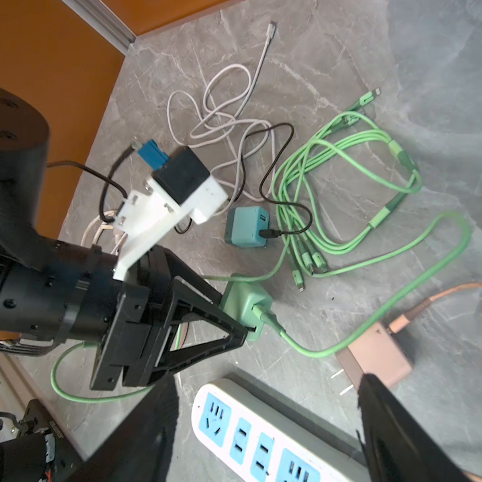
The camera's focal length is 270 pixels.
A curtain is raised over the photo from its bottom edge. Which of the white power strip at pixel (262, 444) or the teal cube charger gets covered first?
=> the white power strip
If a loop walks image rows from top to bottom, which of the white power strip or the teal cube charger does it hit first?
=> the teal cube charger
